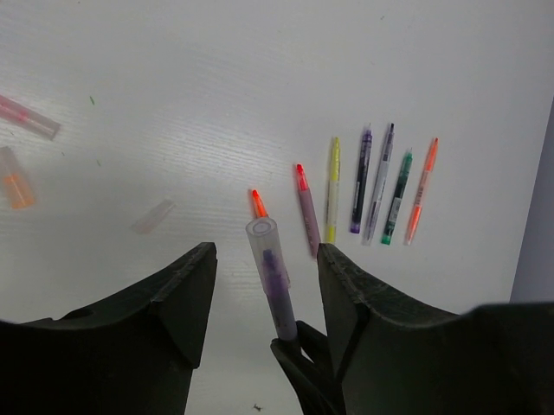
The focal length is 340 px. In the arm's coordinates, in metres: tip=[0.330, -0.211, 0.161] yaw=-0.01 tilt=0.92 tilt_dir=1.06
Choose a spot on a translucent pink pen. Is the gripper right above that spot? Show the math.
Translucent pink pen: pixel (12, 111)
Spot straight below the gripper: (266, 249)
Offset right in the image ~ -0.100 m
Offset up in the image ~ 0.073 m
Image right, in the arm's axes = (cos(yaw), sin(yaw)) = (cos(-0.01), sin(-0.01)) = (1.000, -0.010)
Image up, in the arm's axes = (-sin(yaw), cos(yaw)) = (0.010, 1.000)
Move = offset right * image right + offset up * image up = -0.100 * (1.000, -0.010) + 0.073 * (0.010, 1.000) = (-0.099, 0.074) m
Target = tip + move = (0.330, -0.211) + (-0.099, 0.074) = (0.231, -0.137) m
Distance to move = sqrt((-0.099)**2 + 0.074**2) = 0.124 m
Lined up (within 0.02 m)? 0.124 >= 0.02, so no
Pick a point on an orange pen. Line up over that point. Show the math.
Orange pen: pixel (260, 211)
Spot straight below the gripper: (266, 249)
Offset right in the image ~ 0.077 m
Offset up in the image ~ -0.001 m
Image right, in the arm's axes = (cos(yaw), sin(yaw)) = (cos(-0.01), sin(-0.01)) = (1.000, -0.010)
Image up, in the arm's axes = (-sin(yaw), cos(yaw)) = (0.010, 1.000)
Move = offset right * image right + offset up * image up = 0.077 * (1.000, -0.010) + (-0.001) * (0.010, 1.000) = (0.077, -0.002) m
Target = tip + move = (0.330, -0.211) + (0.077, -0.002) = (0.407, -0.213) m
Distance to move = sqrt(0.077**2 + (-0.002)**2) = 0.077 m
Lined up before moving (within 0.02 m)? 0.077 >= 0.02, so no
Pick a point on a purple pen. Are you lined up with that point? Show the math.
Purple pen: pixel (306, 203)
Spot straight below the gripper: (266, 249)
Offset right in the image ~ 0.128 m
Offset up in the image ~ 0.003 m
Image right, in the arm's axes = (cos(yaw), sin(yaw)) = (cos(-0.01), sin(-0.01)) = (1.000, -0.010)
Image up, in the arm's axes = (-sin(yaw), cos(yaw)) = (0.010, 1.000)
Move = offset right * image right + offset up * image up = 0.128 * (1.000, -0.010) + 0.003 * (0.010, 1.000) = (0.128, 0.002) m
Target = tip + move = (0.330, -0.211) + (0.128, 0.002) = (0.458, -0.209) m
Distance to move = sqrt(0.128**2 + 0.002**2) = 0.128 m
Lined up (within 0.02 m)? 0.128 >= 0.02, so no
